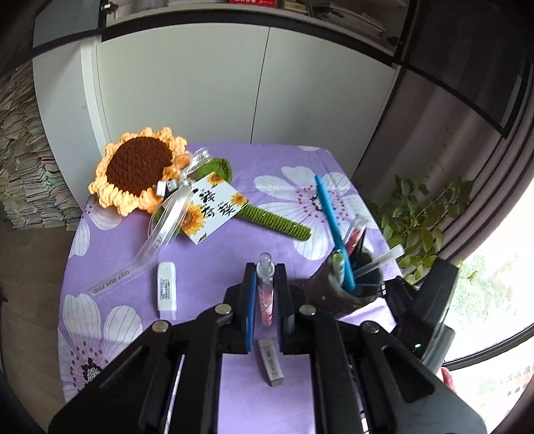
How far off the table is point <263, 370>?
approx. 0.0 cm
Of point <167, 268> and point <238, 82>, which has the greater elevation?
point <238, 82>
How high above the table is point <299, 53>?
approx. 23.5 cm
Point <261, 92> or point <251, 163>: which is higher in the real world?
point <261, 92>
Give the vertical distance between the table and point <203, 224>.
approx. 2.6 cm
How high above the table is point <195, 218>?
approx. 2.8 cm
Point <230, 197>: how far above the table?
approx. 3.1 cm
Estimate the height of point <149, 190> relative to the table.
approx. 3.4 cm
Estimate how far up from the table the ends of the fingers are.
approx. 14.1 cm
